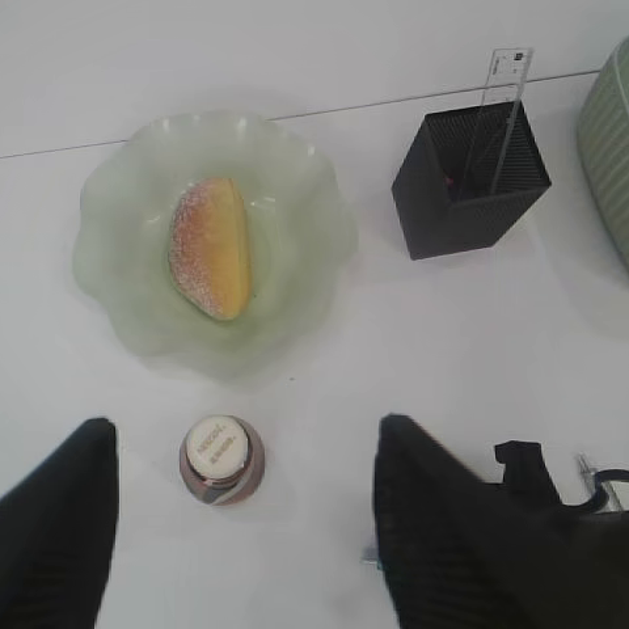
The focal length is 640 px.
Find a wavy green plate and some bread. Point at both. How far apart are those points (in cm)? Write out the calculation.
Wavy green plate: at (302, 226), depth ≈ 53.8 cm
Bread: at (209, 236), depth ≈ 48.5 cm
Gap in the image plane ≈ 7.7 cm
Depth gap = 53.8 − 48.5 = 5.3 cm
Distance = √(gap in the image plane² + depth gap²) = √(7.7² + 5.3²) = 9.3 cm
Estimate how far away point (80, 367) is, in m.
0.522
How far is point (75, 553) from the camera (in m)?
0.093
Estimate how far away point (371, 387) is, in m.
0.512
